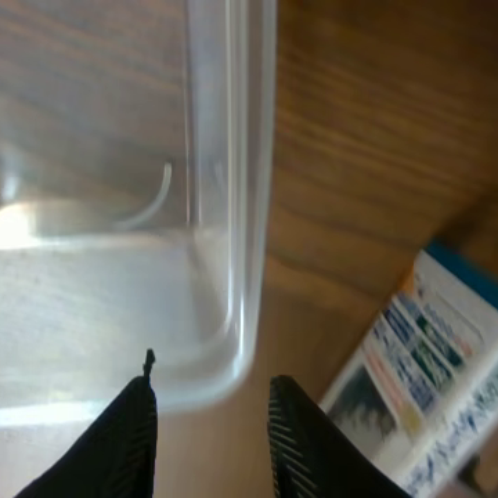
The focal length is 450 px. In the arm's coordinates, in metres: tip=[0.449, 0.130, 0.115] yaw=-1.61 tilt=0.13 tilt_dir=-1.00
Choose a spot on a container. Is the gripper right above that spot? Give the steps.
Container: at (22, 145)
Spot straight below the gripper: (182, 228)
Offset right in the image ≈ -0.068 m
Offset up in the image ≈ 0.039 m
Image right, in the arm's axes = (cos(yaw), sin(yaw)) = (cos(-1.61), sin(-1.61)) = (-0.039, -0.999)
Image up, in the arm's axes = (-sin(yaw), cos(yaw)) = (0.999, -0.039)
Move = offset right · image right + offset up · image up = -0.068 · (-0.039, -0.999) + 0.039 · (0.999, -0.039) = (0.042, 0.066) m
New position = tip + move = (0.449, 0.130) + (0.042, 0.066) = (0.491, 0.196) m
Distance to move = √(0.042² + 0.066²) = 0.078 m
Lined up (within 0.02 m)? 0.078 ≥ 0.02, so no
